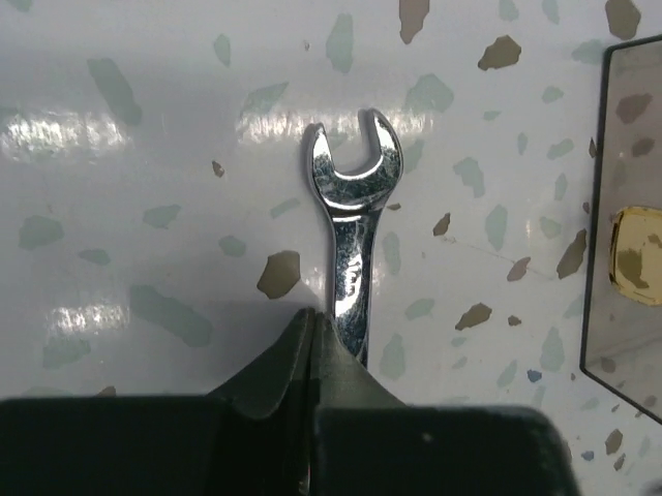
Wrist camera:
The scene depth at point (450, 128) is 151 mm.
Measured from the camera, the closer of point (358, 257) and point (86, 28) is point (86, 28).
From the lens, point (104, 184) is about 119 mm away.
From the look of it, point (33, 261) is 118 mm from the camera.
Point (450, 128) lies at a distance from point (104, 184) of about 119 mm.
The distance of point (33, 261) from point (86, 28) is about 68 mm.
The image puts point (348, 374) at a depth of 86 mm.
